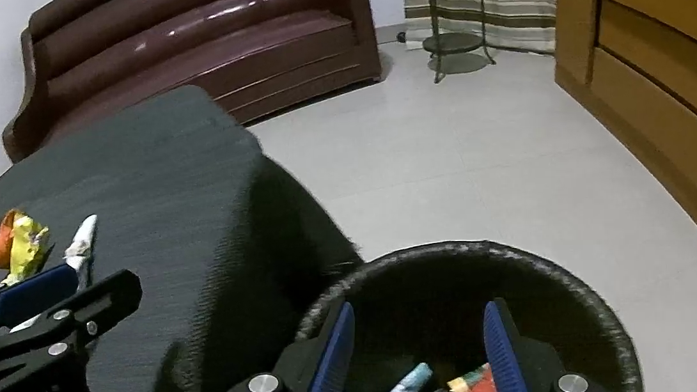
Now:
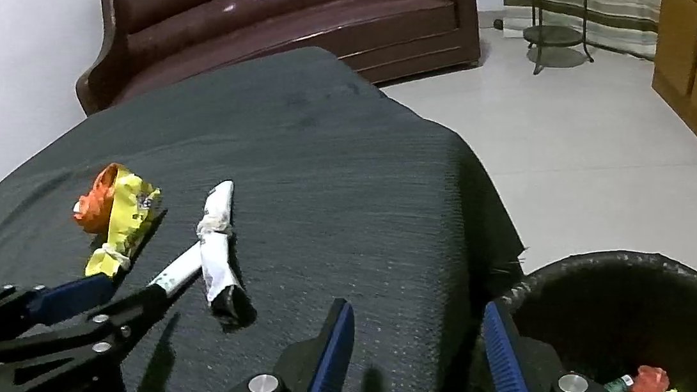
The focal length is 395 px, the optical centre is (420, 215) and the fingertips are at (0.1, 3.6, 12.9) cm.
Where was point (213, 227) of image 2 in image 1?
[75, 252]
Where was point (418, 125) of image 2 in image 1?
[242, 149]
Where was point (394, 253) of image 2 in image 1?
[185, 261]
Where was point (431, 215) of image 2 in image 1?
[218, 227]
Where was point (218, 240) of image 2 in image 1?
[79, 262]
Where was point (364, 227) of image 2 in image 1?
[170, 244]
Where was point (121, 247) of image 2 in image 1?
[20, 276]
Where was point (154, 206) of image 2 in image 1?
[43, 241]
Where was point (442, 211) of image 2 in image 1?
[228, 222]
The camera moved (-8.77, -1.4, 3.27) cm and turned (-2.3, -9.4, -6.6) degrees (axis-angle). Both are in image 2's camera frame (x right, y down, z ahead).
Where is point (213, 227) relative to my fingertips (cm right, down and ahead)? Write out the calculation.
In image 1: (75, 252)
Lens distortion: too large to triangulate
Depth by eye ≈ 18.7 cm
Right of the camera ≈ -10.9 cm
Down from the camera ≈ 0.7 cm
From the fingertips = (right, down, depth) - fingertips = (-10.9, 0.7, 18.7) - (0.1, 3.6, 12.9) = (-11.0, -2.9, 5.8) cm
Between the fingers? no
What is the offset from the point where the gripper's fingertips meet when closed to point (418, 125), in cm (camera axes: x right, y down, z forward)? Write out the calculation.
In image 1: (242, 149)
Lens distortion: too large to triangulate
Depth by eye ≈ 26.1 cm
Right of the camera = (x - centre x) × depth / focal length = (418 - 420) × 26.1 / 395 = -0.1 cm
Down from the camera = (y - centre y) × depth / focal length = (125 - 215) × 26.1 / 395 = -5.9 cm
From the fingertips = (right, down, depth) - fingertips = (-0.1, -5.9, 26.1) - (0.1, 3.6, 12.9) = (-0.2, -9.5, 13.2) cm
Between the fingers? no
